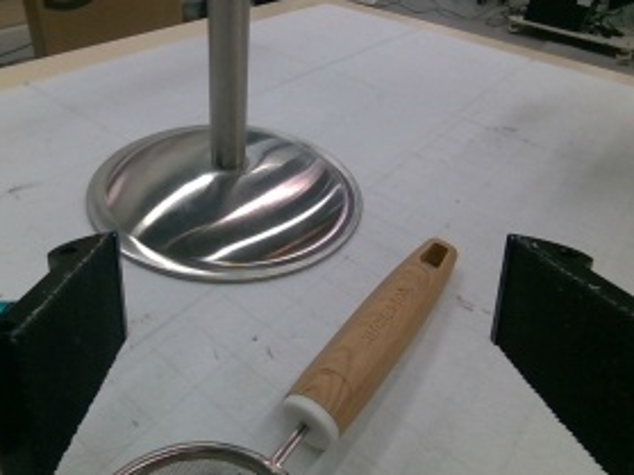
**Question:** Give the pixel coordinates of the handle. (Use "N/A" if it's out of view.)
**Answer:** (376, 332)

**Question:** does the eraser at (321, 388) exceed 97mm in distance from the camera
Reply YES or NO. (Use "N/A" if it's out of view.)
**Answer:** N/A

